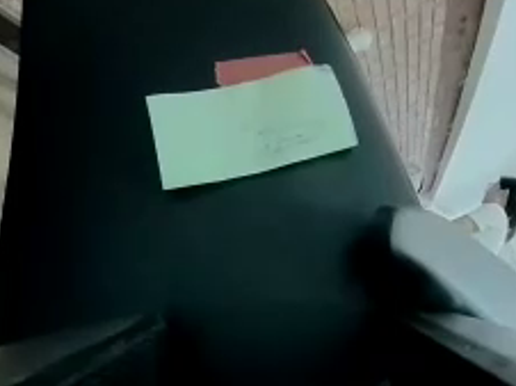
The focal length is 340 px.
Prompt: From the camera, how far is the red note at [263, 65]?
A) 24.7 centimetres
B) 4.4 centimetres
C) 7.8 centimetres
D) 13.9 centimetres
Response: D) 13.9 centimetres

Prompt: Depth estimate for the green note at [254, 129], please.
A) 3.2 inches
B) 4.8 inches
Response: B) 4.8 inches

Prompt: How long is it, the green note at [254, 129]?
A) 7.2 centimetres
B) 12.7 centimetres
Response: A) 7.2 centimetres

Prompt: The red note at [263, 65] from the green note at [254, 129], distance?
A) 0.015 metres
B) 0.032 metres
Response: B) 0.032 metres

